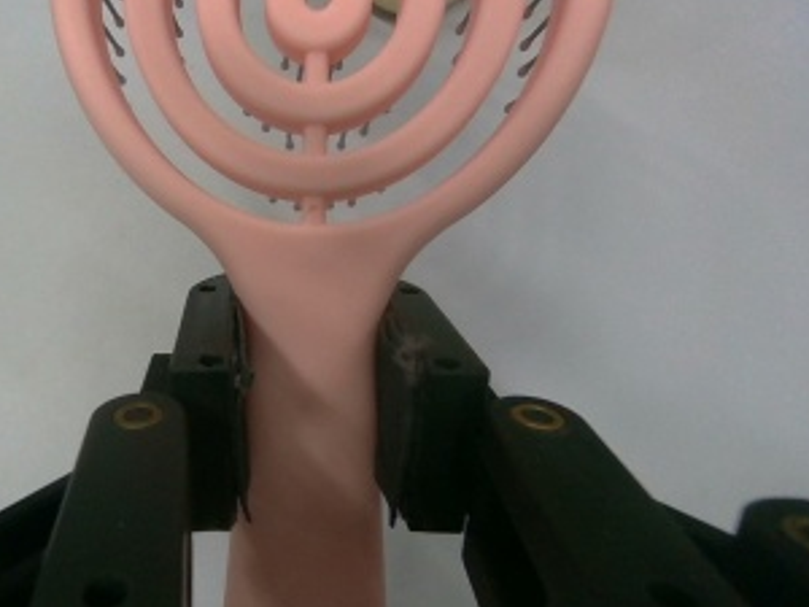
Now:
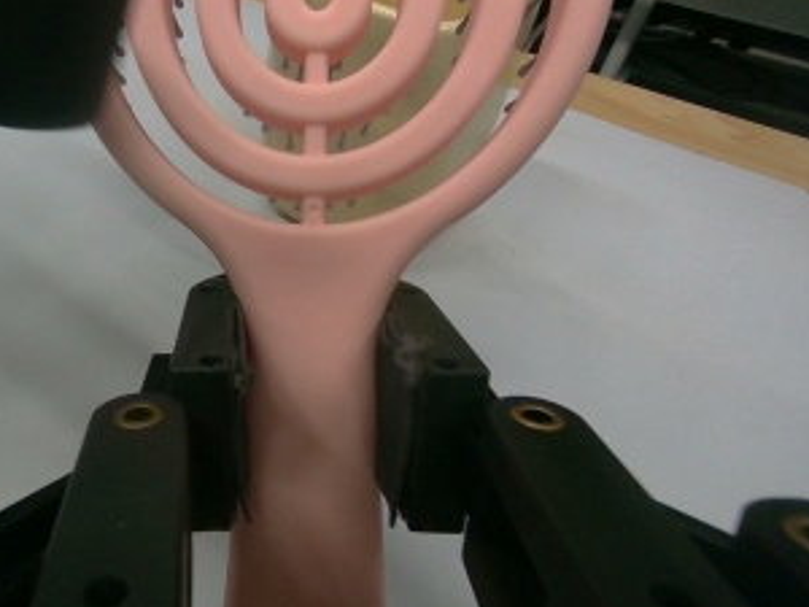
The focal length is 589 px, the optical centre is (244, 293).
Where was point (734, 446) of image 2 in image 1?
[791, 255]
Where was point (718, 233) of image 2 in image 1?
out of view
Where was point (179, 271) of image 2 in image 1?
hidden
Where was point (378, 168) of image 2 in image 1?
moved
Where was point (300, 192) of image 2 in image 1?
moved
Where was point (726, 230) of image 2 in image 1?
out of view
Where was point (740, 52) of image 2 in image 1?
out of view
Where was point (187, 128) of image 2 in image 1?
moved
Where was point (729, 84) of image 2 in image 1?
out of view
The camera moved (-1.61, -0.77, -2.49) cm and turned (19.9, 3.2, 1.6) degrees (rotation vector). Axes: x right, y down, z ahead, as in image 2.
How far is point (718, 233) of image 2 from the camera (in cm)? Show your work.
Match in image 1: out of view, so can't triangulate
Depth: about 28.1 cm
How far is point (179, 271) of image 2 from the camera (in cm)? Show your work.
Match in image 1: hidden, so can't triangulate
Depth: about 26.2 cm
